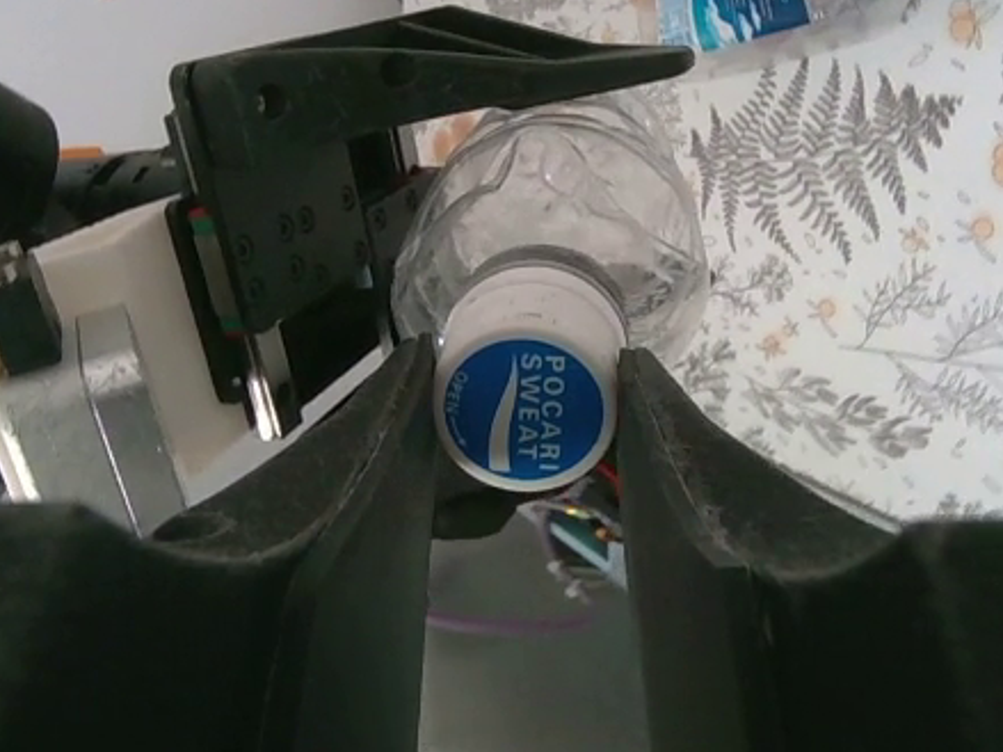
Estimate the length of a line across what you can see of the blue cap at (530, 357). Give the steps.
True span ≈ 3.8 cm
Edge pixels: (516, 492), (541, 256)
Apparent span = √((541 - 516)² + (492 - 256)²) = 237 px
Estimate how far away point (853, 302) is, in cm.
41.5
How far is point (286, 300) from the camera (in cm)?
20.9
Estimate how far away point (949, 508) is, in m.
0.385
